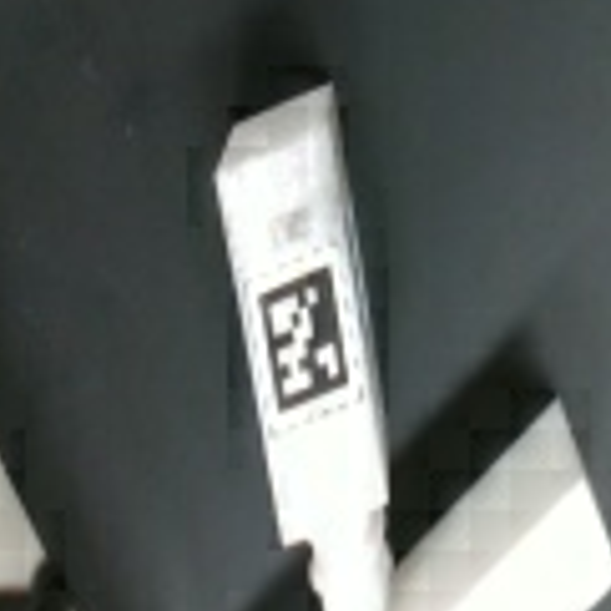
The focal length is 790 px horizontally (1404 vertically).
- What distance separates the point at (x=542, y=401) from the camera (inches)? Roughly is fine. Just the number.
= 9
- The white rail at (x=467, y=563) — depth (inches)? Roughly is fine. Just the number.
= 9
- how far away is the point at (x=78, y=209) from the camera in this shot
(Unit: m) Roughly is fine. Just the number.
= 0.24
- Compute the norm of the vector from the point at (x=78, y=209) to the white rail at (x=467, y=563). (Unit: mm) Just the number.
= 127
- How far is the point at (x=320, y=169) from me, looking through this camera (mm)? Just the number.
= 201
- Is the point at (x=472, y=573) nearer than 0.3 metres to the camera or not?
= Yes
